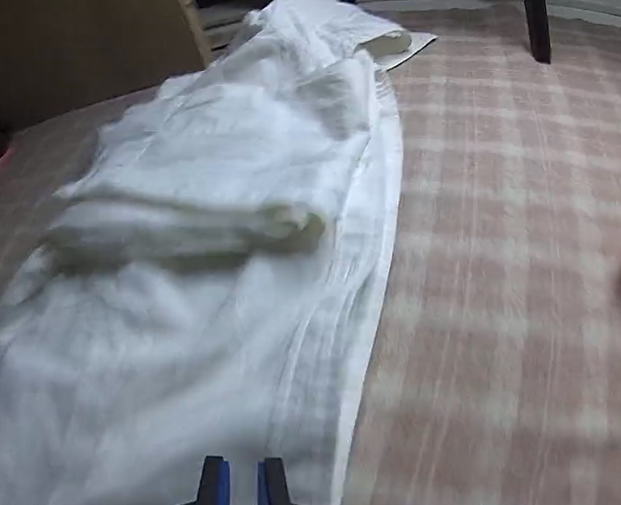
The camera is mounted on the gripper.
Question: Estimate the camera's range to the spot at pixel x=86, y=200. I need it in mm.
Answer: 245 millimetres.

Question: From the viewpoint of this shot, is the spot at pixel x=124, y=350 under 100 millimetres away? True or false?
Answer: False.

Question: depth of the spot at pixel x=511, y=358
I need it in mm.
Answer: 165 millimetres.

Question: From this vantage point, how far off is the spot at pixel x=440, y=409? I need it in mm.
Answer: 158 millimetres.

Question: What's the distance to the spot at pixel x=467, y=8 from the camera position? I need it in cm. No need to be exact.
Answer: 38 centimetres.

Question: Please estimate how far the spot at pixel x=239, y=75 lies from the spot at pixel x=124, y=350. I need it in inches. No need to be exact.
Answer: 9 inches.

